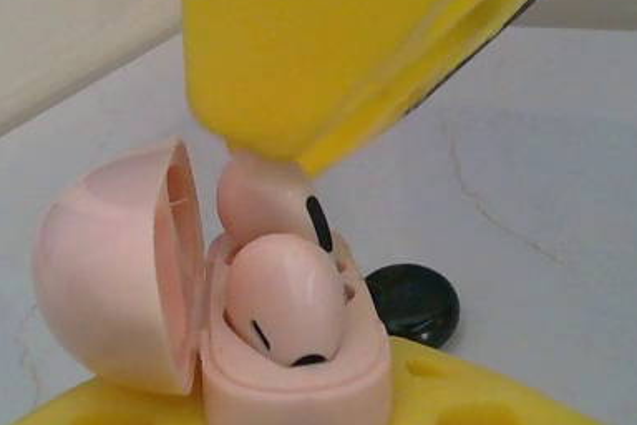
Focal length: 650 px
The breadth of the lid is about 0.8 inches.
